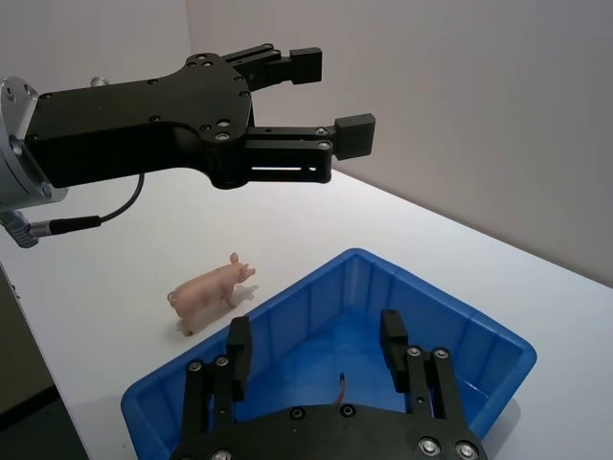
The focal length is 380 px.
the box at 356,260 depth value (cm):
37
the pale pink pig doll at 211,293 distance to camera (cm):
37
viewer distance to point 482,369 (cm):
31
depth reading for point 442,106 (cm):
50
